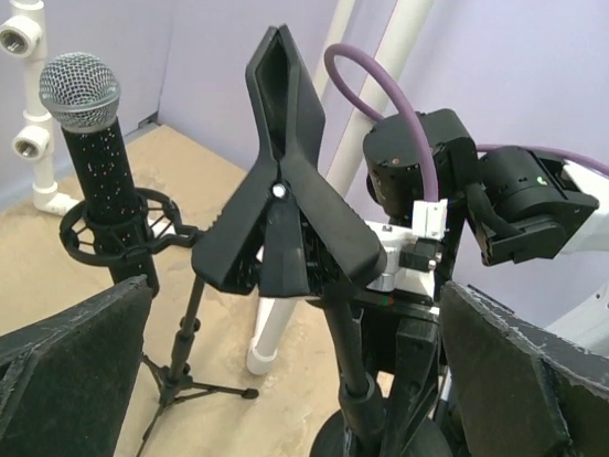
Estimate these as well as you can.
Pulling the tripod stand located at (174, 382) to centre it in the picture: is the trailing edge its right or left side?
Left.
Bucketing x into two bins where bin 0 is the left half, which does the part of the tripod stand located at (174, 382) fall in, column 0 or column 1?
Column 0.
